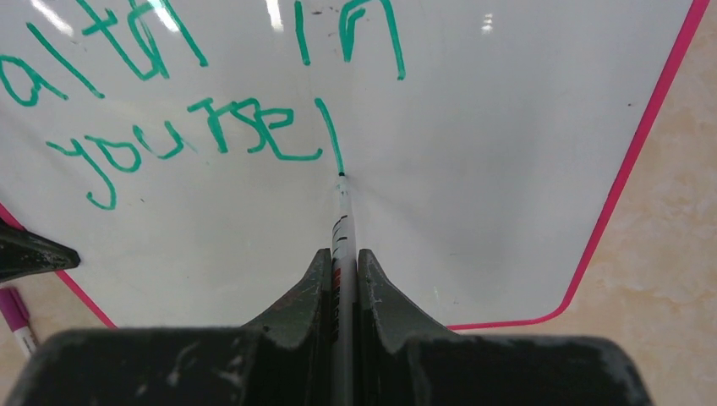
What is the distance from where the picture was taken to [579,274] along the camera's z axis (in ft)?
0.78

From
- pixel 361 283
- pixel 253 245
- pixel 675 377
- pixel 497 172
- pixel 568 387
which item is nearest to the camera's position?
pixel 568 387

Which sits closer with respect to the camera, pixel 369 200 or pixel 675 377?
pixel 369 200

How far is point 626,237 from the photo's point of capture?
0.31 m

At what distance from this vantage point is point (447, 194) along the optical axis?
0.20 meters

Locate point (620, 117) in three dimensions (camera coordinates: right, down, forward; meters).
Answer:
(0.120, -0.040, 0.165)

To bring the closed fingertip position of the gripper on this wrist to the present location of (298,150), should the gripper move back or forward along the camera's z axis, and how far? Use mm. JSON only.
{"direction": "forward", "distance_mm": 31}

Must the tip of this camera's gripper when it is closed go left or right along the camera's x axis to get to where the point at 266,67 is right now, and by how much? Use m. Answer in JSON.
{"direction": "left", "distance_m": 0.035}

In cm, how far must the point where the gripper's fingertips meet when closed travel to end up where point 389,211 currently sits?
6.1

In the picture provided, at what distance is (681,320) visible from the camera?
0.979ft

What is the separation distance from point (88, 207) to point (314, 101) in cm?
14.8

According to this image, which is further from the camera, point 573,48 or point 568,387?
point 573,48

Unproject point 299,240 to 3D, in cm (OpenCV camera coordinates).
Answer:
(-3.6, 2.1, 22.0)

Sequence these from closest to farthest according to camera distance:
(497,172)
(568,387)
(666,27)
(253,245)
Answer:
(568,387) → (666,27) → (497,172) → (253,245)

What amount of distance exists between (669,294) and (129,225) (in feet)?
1.34

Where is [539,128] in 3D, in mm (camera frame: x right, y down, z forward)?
(84, -36, 170)

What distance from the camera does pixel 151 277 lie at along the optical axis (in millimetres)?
243

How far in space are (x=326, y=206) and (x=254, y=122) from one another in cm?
6.0

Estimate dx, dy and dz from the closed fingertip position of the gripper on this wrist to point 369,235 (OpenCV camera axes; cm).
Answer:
(1.0, -0.3, 6.7)

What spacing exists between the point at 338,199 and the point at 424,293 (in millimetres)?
100

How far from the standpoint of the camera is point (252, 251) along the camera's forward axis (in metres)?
0.23

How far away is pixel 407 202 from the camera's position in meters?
0.20

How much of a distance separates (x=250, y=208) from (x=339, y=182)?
5.4cm

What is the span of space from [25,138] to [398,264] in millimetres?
208

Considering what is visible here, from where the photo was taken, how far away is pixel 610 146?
0.17 metres

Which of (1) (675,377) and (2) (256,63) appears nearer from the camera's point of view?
(2) (256,63)

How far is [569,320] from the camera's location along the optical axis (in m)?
0.30
